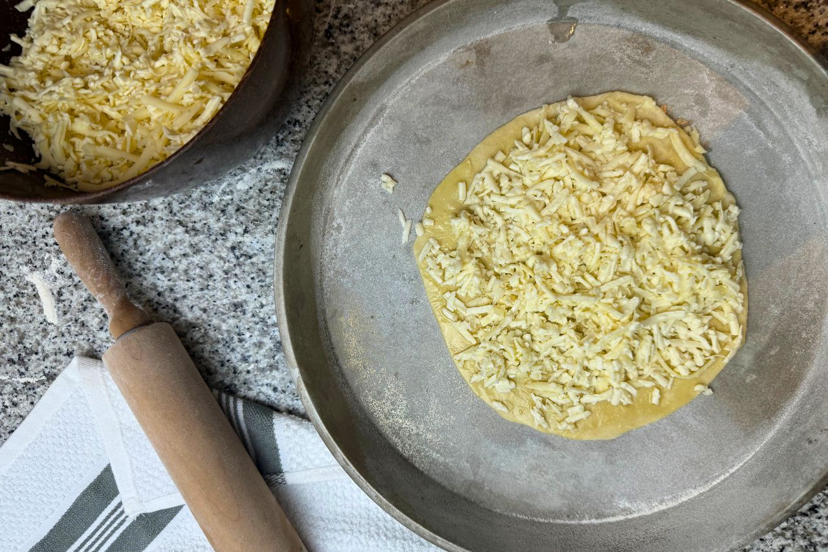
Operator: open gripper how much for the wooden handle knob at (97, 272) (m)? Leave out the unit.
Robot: 0.024
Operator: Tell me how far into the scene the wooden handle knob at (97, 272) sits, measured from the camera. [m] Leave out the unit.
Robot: 0.472
